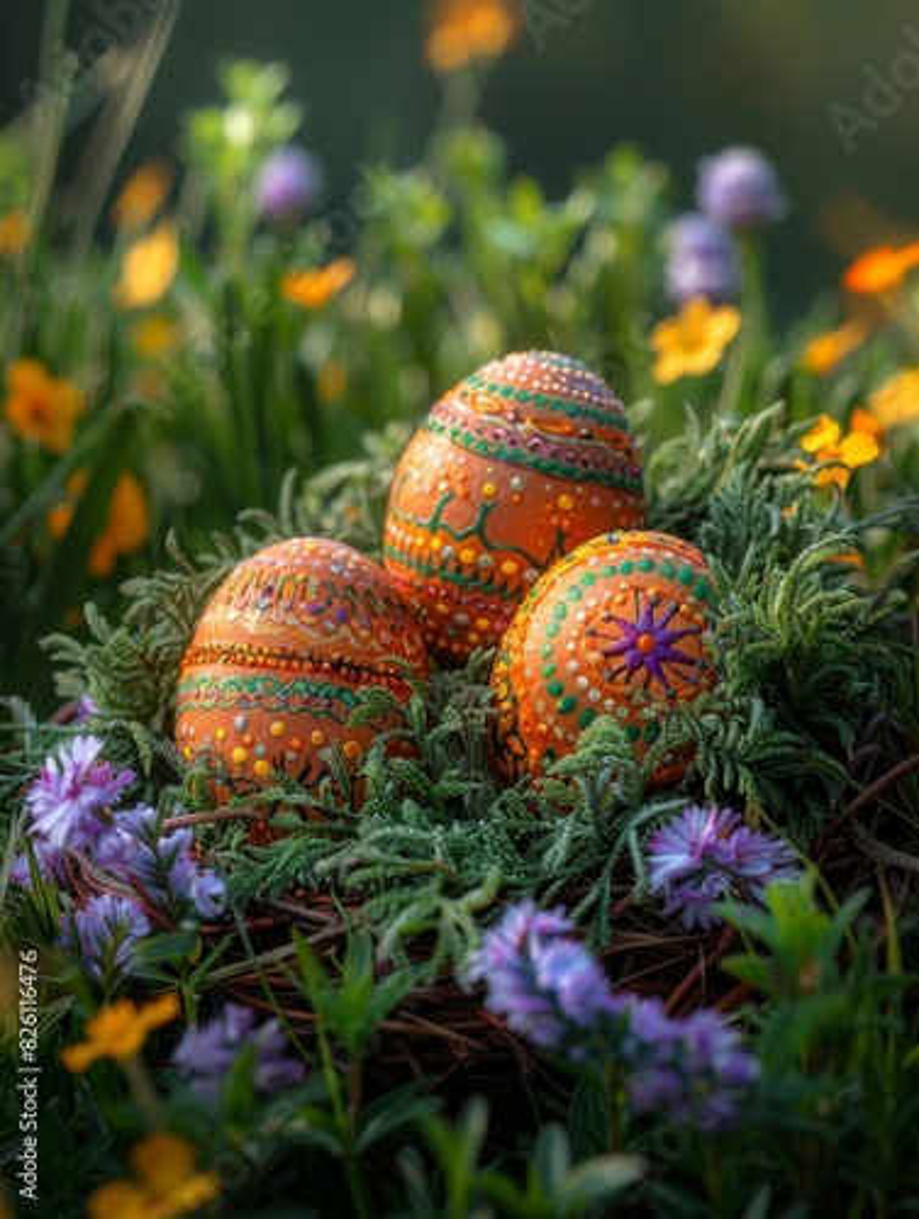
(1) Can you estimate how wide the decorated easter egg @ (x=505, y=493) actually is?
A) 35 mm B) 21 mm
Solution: A)
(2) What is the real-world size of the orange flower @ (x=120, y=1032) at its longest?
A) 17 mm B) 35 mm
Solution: A)
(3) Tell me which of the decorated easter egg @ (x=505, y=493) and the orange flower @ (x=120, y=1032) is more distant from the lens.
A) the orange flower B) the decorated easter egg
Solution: B)
